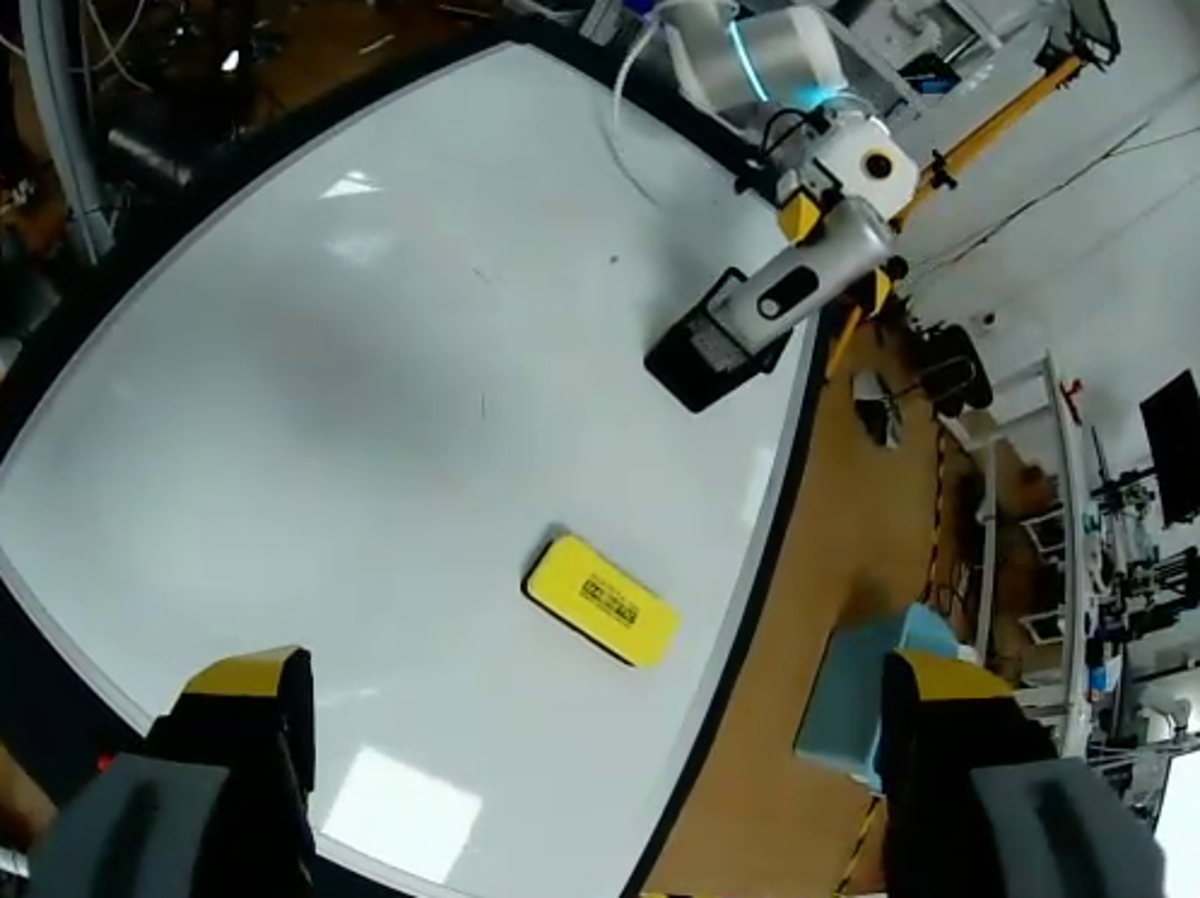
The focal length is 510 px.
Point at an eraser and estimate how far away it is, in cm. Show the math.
Location: (603, 600)
Edges: (581, 634), (625, 573)
Apparent size = sqrt((625 - 581)^2 + (634 - 573)^2) = 75 px
Physical size: about 5.3 cm
Depth = focal length * physical size / apparent size = 510 * 5.3 / 75 = 36.0 cm
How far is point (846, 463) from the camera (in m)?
1.756
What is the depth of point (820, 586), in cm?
150.3
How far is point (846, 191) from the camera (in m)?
0.333
